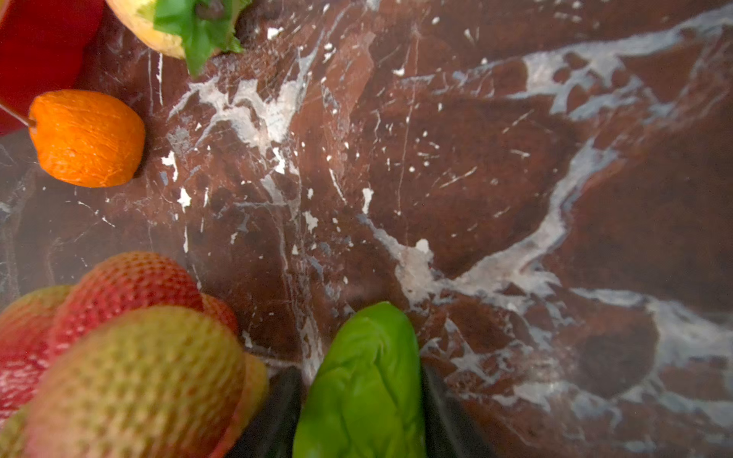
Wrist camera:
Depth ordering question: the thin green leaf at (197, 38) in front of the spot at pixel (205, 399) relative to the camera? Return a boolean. False
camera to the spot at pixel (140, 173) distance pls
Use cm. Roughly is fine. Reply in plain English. The camera is separated from the spot at pixel (140, 173) by 16 cm.
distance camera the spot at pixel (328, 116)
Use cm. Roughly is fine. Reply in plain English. The depth of the spot at pixel (328, 116) is 12 cm.
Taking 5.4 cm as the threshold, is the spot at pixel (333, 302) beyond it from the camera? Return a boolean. True
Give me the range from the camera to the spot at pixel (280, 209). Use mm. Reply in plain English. The distance from the camera to the spot at pixel (280, 209) is 125 mm.
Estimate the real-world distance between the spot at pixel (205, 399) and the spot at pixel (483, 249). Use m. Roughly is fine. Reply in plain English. The estimated distance from the spot at pixel (483, 249) to the spot at pixel (205, 399) is 0.09 m.
